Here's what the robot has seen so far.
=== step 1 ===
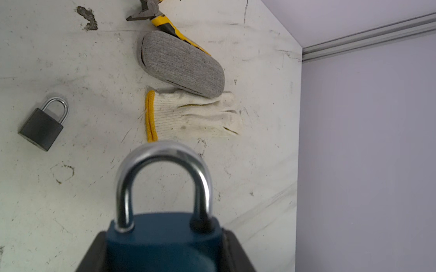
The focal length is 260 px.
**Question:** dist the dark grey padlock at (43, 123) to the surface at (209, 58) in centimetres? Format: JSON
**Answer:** {"estimate_cm": 25.2}

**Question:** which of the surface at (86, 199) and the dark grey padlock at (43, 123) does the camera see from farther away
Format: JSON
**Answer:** {"estimate": "surface at (86, 199)"}

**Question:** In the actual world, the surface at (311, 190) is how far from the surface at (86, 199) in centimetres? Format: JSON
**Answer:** {"estimate_cm": 59.2}

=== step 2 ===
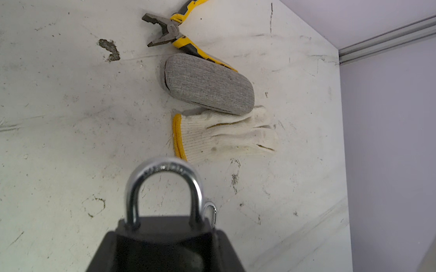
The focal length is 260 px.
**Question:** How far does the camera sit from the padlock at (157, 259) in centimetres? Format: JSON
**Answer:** {"estimate_cm": 8.7}

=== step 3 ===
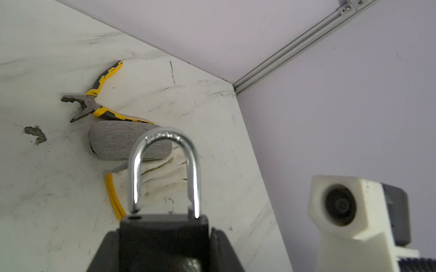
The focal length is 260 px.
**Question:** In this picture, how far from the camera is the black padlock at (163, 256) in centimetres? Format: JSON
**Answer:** {"estimate_cm": 9.1}

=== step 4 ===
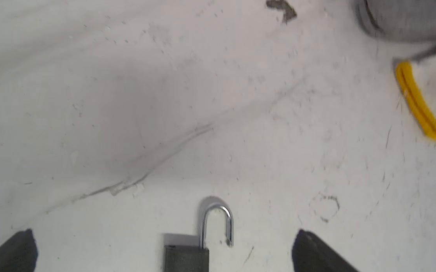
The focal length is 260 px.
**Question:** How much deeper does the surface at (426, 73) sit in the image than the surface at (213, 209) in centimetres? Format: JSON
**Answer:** {"estimate_cm": 5.8}

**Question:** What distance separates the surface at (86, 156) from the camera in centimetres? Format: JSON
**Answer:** {"estimate_cm": 19.5}

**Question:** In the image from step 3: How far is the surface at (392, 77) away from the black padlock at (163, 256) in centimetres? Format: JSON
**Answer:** {"estimate_cm": 71.9}

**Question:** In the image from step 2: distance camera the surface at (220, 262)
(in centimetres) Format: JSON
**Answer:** {"estimate_cm": 8.4}

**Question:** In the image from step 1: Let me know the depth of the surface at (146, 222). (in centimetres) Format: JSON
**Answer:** {"estimate_cm": 9.0}

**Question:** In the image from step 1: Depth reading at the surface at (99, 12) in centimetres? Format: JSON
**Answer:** {"estimate_cm": 29.1}

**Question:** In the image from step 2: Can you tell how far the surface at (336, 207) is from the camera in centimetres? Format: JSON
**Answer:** {"estimate_cm": 61.9}

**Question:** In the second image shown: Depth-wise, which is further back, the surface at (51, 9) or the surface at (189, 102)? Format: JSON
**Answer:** {"estimate": "surface at (189, 102)"}

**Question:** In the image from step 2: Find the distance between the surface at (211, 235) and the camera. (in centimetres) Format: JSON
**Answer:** {"estimate_cm": 9.4}

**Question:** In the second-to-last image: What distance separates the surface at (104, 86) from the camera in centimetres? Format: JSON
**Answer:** {"estimate_cm": 45.2}

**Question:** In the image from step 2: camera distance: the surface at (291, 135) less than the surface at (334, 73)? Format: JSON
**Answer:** {"estimate": true}

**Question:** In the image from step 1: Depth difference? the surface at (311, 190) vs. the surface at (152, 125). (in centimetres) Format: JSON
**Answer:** {"estimate_cm": 39.6}

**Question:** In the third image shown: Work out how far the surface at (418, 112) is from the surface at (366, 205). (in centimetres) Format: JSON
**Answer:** {"estimate_cm": 57.6}

